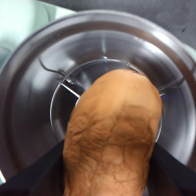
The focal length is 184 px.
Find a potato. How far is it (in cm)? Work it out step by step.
Position in the image: (113, 135)
Opposite edges: (67, 126), (154, 145)
Size in pixels = √((154 − 67)² + (145 − 126)²) = 89 px
Physical size ≈ 4.5 cm
Distance = focal length × physical size / size in pixels = 184 × 4.5 / 89 = 9.3 cm
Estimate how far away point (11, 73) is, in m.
0.128
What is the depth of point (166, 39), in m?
0.112
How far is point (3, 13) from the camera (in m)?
0.176
